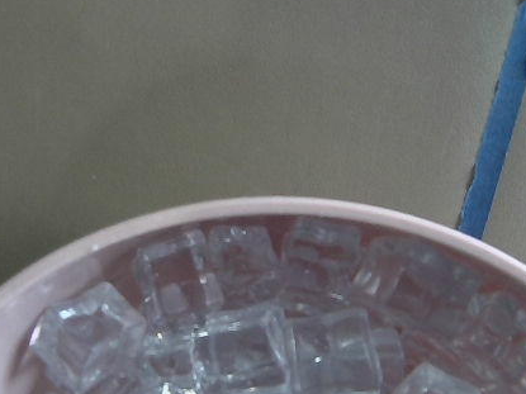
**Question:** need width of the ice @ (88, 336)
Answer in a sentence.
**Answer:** I'd estimate 3.0cm.

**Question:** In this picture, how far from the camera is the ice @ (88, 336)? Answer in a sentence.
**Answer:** It's 17.3cm away.

